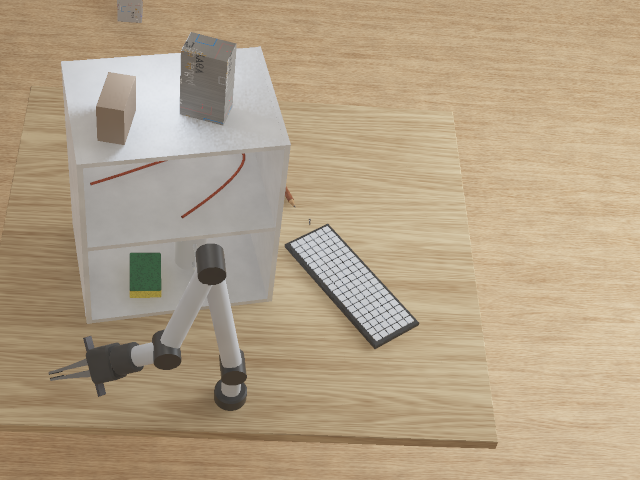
Measure the straight-line distance from the spot at (390, 307) to the sponge at (145, 275).
Options: 0.20 meters | 0.57 meters | 0.95 meters | 0.34 meters
Answer: 0.57 meters
Can you estimate how far the box at (116, 108) is from the spot at (146, 316)?
Options: 0.27 meters | 0.61 meters | 0.41 meters
Answer: 0.61 meters
What depth does the camera see the box at (116, 108) at?
Options: 2.34 meters | 4.76 meters
Answer: 2.34 meters
How far away from the viewer does the spot at (233, 366) sit?
Options: 2.53 meters | 1.46 meters | 4.39 meters
Answer: 2.53 meters
